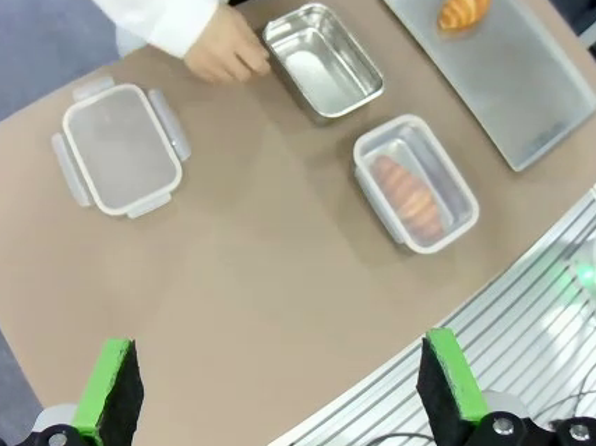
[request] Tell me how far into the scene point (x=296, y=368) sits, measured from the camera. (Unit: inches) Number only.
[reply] 26.1
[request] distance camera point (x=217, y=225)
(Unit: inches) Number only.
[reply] 27.3
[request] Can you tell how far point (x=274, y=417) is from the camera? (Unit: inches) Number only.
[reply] 25.2
